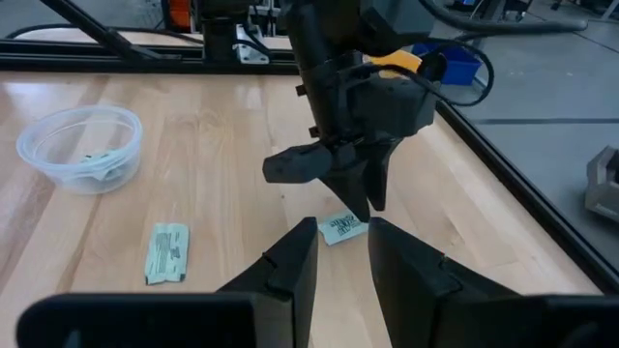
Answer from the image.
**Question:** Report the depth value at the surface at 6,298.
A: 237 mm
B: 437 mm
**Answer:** A

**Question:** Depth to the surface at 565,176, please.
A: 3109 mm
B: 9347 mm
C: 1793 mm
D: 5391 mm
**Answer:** C

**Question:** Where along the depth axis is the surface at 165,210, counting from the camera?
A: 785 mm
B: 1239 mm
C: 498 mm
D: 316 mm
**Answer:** D

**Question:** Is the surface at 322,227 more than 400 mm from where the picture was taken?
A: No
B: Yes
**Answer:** A

